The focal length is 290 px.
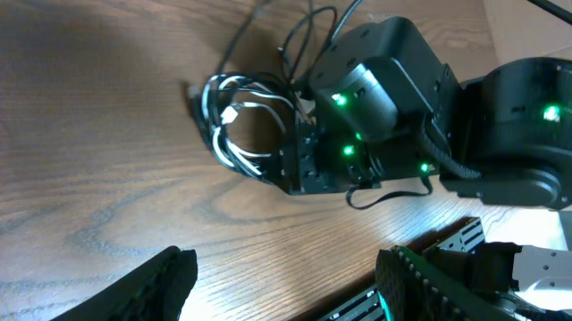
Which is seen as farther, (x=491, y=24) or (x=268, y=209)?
(x=491, y=24)

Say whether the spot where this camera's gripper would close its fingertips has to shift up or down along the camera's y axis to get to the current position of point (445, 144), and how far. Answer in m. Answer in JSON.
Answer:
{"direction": "up", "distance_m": 0.044}

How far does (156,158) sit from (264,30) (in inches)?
8.97

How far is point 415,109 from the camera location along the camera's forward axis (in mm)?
168

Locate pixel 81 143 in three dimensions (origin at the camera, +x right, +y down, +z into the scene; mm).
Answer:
(-193, -16, 269)

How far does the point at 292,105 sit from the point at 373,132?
21.9 centimetres

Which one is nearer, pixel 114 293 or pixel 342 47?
pixel 114 293

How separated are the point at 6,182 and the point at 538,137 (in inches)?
14.61

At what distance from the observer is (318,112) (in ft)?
0.889

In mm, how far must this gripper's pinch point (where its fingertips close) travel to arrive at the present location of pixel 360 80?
110

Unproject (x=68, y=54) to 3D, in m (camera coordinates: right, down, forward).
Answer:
(-0.209, -0.101, 0.272)

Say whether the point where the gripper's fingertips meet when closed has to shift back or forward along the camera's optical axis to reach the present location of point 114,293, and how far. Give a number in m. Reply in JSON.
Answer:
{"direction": "back", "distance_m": 0.032}

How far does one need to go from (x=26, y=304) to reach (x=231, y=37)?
33.8 cm

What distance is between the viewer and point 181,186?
0.313 meters

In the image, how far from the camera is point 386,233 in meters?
0.477

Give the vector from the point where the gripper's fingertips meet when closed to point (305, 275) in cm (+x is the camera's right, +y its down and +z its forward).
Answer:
(2.3, 11.8, 28.8)

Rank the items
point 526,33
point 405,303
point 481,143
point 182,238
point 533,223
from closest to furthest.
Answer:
point 405,303, point 481,143, point 182,238, point 526,33, point 533,223

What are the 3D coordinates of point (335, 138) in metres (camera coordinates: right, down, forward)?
(0.042, -0.020, 0.257)

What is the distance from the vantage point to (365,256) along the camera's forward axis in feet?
1.462

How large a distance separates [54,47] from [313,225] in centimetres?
34.5

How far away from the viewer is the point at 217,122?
325 millimetres

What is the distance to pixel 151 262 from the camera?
79 mm

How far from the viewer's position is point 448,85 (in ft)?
0.601

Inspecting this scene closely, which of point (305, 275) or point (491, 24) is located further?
point (491, 24)

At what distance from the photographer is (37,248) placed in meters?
0.242

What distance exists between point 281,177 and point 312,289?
0.558 ft

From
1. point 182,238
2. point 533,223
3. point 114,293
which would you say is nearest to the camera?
point 114,293
